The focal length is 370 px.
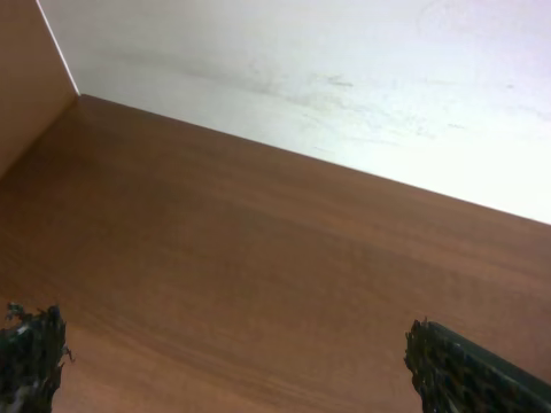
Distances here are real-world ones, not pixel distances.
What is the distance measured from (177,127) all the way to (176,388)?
18.72 inches

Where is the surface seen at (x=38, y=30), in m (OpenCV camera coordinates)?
(-0.423, -0.315, 0.626)

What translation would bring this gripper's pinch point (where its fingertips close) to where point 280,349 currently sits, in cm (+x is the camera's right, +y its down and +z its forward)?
(1.5, 16.1, 41.4)

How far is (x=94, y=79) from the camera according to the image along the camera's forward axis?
720 mm

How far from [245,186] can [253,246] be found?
0.12m

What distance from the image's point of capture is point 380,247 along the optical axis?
0.62 meters

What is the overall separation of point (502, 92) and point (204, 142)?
0.48 meters

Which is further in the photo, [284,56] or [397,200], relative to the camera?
[397,200]

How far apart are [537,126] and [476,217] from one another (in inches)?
7.37

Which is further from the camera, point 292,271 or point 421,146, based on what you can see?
point 421,146

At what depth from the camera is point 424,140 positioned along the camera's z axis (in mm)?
611

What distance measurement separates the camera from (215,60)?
0.60 m

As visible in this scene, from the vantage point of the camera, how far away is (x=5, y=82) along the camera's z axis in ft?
1.93

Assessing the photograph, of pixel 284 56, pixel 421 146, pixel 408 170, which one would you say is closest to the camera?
pixel 284 56

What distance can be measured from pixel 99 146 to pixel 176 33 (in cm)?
25.9

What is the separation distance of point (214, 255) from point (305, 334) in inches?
7.10

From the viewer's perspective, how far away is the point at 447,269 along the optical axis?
60.9 cm

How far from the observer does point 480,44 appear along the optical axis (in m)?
0.47

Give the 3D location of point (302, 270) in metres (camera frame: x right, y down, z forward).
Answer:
(0.040, 0.098, 0.581)

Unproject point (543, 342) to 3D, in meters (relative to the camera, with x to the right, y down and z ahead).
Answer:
(0.377, 0.193, 0.556)

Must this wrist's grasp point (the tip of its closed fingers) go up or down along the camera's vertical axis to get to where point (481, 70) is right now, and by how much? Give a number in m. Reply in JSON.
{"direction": "up", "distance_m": 0.209}

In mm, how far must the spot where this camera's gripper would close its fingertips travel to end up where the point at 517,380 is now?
58

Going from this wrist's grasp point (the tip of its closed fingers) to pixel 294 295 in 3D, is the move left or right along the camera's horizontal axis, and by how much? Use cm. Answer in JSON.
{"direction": "right", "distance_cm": 3.6}

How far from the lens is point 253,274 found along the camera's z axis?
56.8cm

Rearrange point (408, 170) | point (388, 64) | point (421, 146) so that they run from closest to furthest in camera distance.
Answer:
point (388, 64) → point (421, 146) → point (408, 170)

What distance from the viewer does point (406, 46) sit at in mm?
502

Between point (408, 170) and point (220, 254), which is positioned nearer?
point (220, 254)
